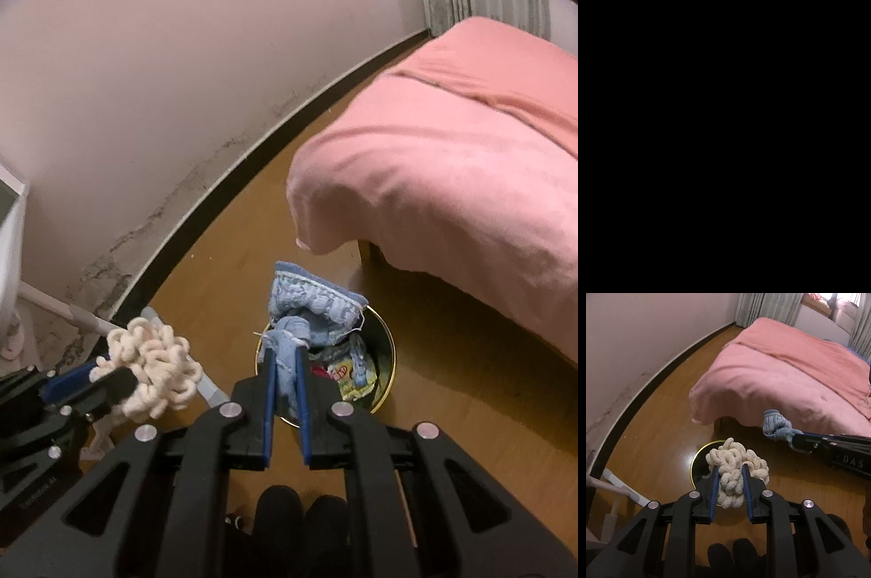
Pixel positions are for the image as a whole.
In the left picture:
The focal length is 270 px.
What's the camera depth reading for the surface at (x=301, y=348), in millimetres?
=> approx. 126 millimeters
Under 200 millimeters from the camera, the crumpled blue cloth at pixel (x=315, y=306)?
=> yep
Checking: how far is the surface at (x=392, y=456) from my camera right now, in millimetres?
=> approx. 65 millimeters
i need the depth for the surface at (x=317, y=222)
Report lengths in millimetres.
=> approx. 465 millimeters
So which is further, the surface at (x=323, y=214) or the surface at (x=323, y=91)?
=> the surface at (x=323, y=91)
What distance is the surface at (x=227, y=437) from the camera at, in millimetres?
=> approx. 69 millimeters
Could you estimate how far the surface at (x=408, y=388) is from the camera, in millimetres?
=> approx. 597 millimeters
